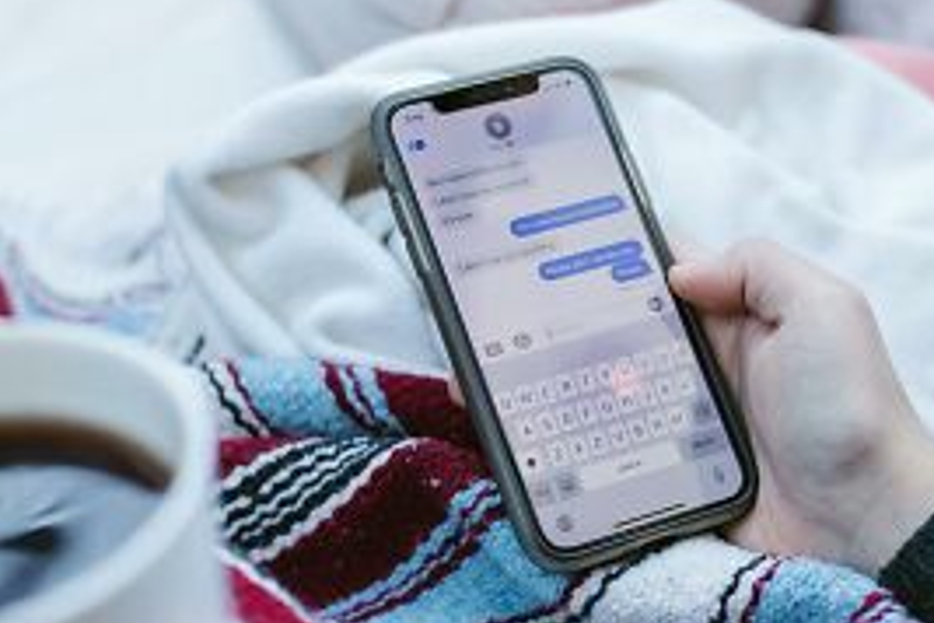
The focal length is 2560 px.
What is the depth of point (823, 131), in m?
0.805
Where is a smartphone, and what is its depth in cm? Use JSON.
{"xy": [561, 313], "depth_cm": 72.3}
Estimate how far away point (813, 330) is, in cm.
69.8
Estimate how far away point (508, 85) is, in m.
0.745
